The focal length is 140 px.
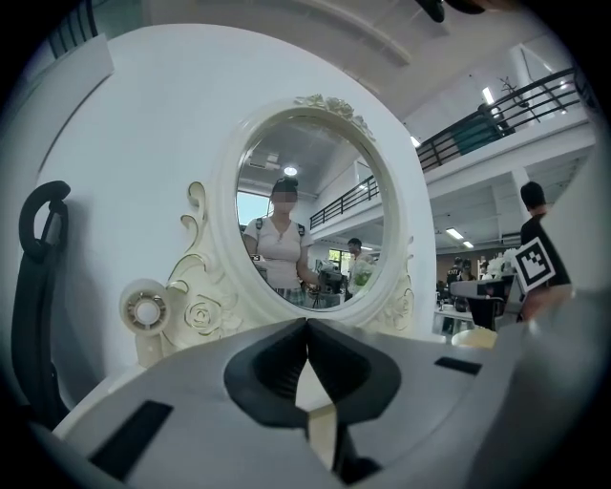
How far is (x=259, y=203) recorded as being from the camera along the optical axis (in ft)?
0.841

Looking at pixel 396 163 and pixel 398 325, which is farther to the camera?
pixel 396 163

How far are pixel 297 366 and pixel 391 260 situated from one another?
1.229 feet

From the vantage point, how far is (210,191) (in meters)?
0.206

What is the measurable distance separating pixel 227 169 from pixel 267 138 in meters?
0.127

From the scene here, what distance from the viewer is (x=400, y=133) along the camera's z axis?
23.15 inches

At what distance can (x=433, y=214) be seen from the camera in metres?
2.376

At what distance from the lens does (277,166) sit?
291 mm

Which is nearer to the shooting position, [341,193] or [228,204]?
[228,204]

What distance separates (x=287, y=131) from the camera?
30.0cm

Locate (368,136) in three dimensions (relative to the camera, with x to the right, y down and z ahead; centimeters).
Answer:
(20.4, -35.4, 37.3)

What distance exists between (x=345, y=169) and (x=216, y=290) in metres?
0.428

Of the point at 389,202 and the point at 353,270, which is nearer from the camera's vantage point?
the point at 353,270

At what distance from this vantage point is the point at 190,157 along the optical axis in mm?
207

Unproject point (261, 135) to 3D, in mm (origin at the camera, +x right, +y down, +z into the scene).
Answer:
(-92, -235, 252)

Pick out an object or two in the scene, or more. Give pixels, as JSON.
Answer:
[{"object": "mirror", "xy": [311, 205]}]

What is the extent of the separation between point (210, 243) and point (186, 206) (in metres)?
0.080

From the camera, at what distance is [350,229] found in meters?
0.365
